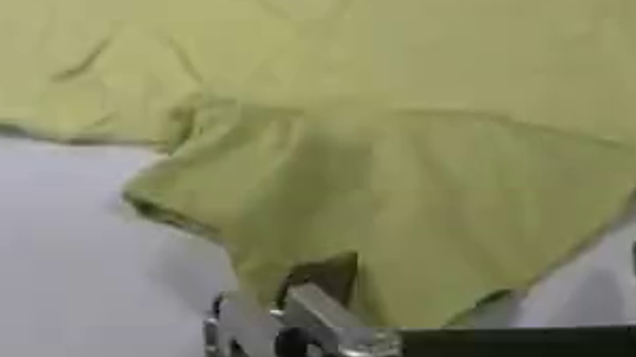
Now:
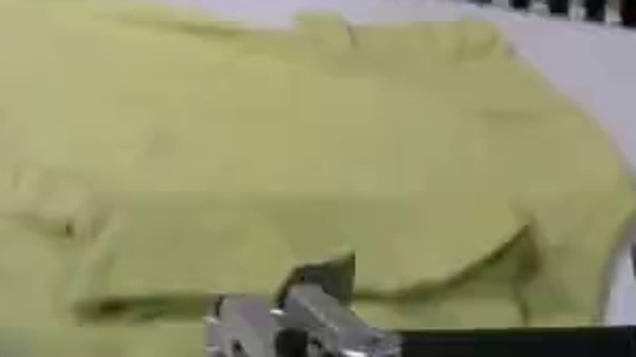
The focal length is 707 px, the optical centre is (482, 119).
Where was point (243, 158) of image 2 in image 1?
[384, 15]
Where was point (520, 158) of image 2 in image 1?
[601, 7]
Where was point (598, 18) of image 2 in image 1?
out of view
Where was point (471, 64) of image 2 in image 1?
out of view
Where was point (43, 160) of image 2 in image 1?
[235, 22]
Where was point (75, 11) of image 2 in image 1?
out of view
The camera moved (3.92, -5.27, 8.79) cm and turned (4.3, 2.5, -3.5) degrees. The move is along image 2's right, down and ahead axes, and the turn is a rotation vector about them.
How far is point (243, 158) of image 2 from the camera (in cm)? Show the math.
In image 1: (384, 15)
Lens distortion: small
Corrected for the turn = (384, 15) rotated by (-4.3, -2.5, 3.5) degrees = (358, 61)
Disparity in x = 358 − 243 = 115 px
Pixels from centre = 358 − 482 = -124 px
Depth = (focal length × move right − pixels from centre × move ahead) / disparity = (707 × 3.92 − (-124) × 8.79) / 115 = (2771.44 − (-1089.96)) / 115 = 3861.4 / 115 = 33.6 cm
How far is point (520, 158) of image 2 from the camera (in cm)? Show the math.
In image 1: (601, 7)
Lens distortion: small
Corrected for the turn = (601, 7) rotated by (-4.3, -2.5, 3.5) degrees = (574, 68)
Disparity in y = 68 − 158 = -90 px
Pixels from centre = 68 − 119 = -51 px
Depth = (focal length × move down − pixels from centre × move ahead) / disparity = (707 × (-5.27) − (-51) × 8.79) / (-90) = (-3725.89 − (-448.29)) / (-90) = -3277.6 / (-90) = 36.4 cm
